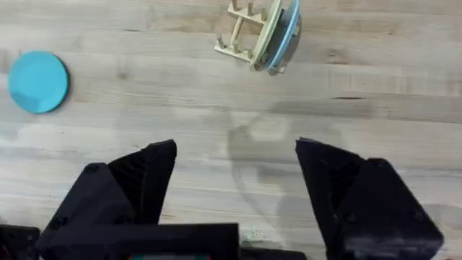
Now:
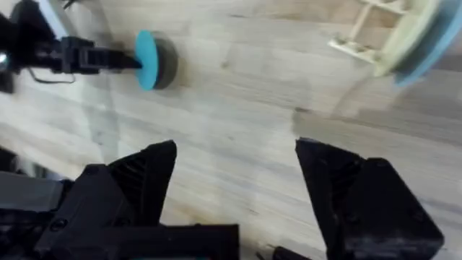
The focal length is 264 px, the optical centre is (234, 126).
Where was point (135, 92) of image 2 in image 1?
[18, 116]
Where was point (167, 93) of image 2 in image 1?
[61, 111]
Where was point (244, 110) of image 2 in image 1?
[148, 115]
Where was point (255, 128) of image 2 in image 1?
[161, 131]
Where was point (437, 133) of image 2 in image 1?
[303, 109]
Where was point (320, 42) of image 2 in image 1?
[207, 49]
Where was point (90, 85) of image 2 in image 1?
out of view
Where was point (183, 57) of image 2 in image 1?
[78, 72]
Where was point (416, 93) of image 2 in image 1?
[284, 81]
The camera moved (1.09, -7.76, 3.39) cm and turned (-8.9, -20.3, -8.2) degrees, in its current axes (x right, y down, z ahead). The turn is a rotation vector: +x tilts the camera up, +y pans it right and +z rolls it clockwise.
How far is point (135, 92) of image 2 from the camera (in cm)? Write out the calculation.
Same point in image 1: (18, 116)
Lens distortion: small
With the camera's turn undone = (18, 116) rotated by (8.9, 20.3, 8.2) degrees = (145, 60)
Shift in y = 60 - 92 = -32 px
Pixels from centre = 60 - 126 = -66 px
Depth = (focal length * move down - pixels from centre * move ahead) / shift = (264 * (-7.76) - (-66) * 3.39) / (-32) = (-2048.64 - (-223.74)) / (-32) = -1824.9 / (-32) = 57.0 cm
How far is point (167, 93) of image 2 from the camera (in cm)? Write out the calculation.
Same point in image 1: (61, 111)
Lens distortion: small
With the camera's turn undone = (61, 111) rotated by (8.9, 20.3, 8.2) degrees = (177, 58)
Shift in y = 58 - 93 = -35 px
Pixels from centre = 58 - 126 = -68 px
Depth = (focal length * move down - pixels from centre * move ahead) / shift = (264 * (-7.76) - (-68) * 3.39) / (-35) = (-2048.64 - (-230.52)) / (-35) = -1818.12 / (-35) = 51.9 cm
